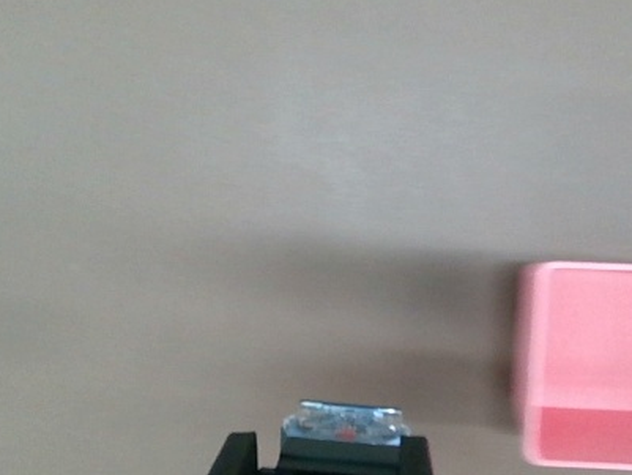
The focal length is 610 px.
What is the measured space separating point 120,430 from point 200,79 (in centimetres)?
23.3

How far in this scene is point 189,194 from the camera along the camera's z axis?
1.294 ft

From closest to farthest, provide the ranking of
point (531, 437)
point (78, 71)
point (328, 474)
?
point (328, 474) → point (531, 437) → point (78, 71)

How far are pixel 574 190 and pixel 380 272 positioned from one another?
0.131 metres

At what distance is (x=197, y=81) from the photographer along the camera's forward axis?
1.276ft

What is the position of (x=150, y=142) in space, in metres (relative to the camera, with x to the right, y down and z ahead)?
(-0.103, -0.059, 0.395)

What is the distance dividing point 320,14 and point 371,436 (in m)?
0.288

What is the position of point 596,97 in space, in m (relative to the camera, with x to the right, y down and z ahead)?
(0.172, -0.086, 0.360)

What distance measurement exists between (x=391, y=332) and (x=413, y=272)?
0.041 meters

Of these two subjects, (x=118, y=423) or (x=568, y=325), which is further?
(x=118, y=423)

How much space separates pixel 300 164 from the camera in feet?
1.263

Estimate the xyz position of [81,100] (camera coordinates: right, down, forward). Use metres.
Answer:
(-0.146, -0.086, 0.399)

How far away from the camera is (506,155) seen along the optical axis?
36.9 centimetres

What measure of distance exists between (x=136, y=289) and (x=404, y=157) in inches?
7.51

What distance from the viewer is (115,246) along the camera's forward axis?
0.402 m

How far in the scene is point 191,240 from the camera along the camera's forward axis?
39.6cm

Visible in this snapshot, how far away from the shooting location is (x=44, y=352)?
0.412 m

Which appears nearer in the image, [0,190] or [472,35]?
[472,35]

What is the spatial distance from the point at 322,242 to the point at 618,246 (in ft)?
0.608

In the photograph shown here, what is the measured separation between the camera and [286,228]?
0.388 m

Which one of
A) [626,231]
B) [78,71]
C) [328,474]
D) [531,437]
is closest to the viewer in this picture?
[328,474]

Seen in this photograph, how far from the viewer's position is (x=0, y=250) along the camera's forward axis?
411mm

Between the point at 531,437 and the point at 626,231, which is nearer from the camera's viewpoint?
the point at 531,437
